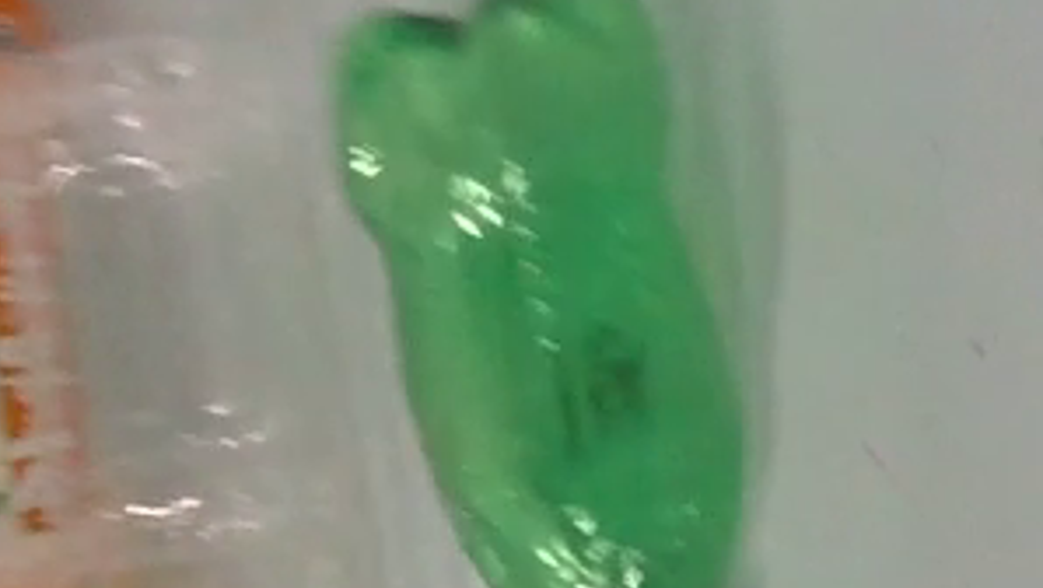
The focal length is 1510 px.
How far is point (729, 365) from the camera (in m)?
0.308
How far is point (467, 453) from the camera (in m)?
0.286
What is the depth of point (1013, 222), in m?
0.284
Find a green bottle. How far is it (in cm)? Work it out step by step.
Location: (572, 383)
Opposite edges: (404, 374), (707, 304)
Size in the image = √((707 − 404)² + (374 − 304)²) = 311 px
True size ≈ 5.9 cm
Depth = focal length × true size ÷ size in the image = 1510 × 5.9 ÷ 311 = 28.6 cm
